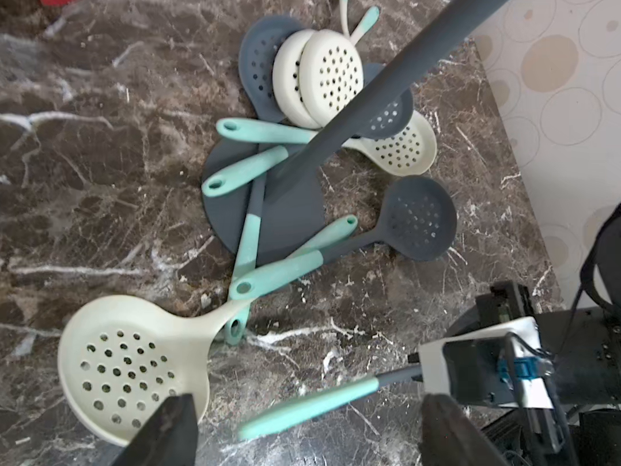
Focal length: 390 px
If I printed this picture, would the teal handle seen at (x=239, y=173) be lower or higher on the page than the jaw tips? higher
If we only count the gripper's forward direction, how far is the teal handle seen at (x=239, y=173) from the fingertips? approx. 10.2 in
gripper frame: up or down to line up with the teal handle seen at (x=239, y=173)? down
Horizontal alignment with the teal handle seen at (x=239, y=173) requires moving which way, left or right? left
